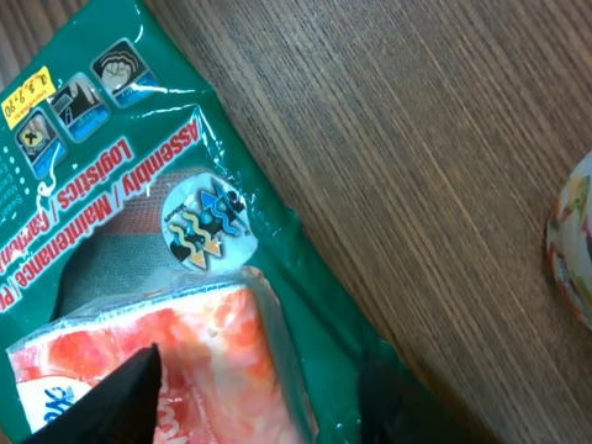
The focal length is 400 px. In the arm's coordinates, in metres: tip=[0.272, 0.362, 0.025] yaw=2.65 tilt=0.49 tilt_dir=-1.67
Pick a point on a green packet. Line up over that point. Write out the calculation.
Green packet: pixel (102, 153)
Spot straight below the gripper: (258, 367)
Error right in the image ≈ -0.053 m
Error up in the image ≈ 0.056 m
Image right, in the arm's axes = (cos(yaw), sin(yaw)) = (cos(2.65), sin(2.65)) = (-0.882, 0.472)
Image up, in the arm's axes = (-sin(yaw), cos(yaw)) = (-0.472, -0.882)
Move = error right × image right + error up × image up = -0.053 × (-0.882, 0.472) + 0.056 × (-0.472, -0.882) = (0.020, -0.074) m
Goal = tip + move = (0.272, 0.362) + (0.020, -0.074) = (0.292, 0.288) m
Distance to move = √(0.020² + (-0.074)²) = 0.077 m
Lined up to begin with (within 0.02 m)? 0.077 ≥ 0.02, so no
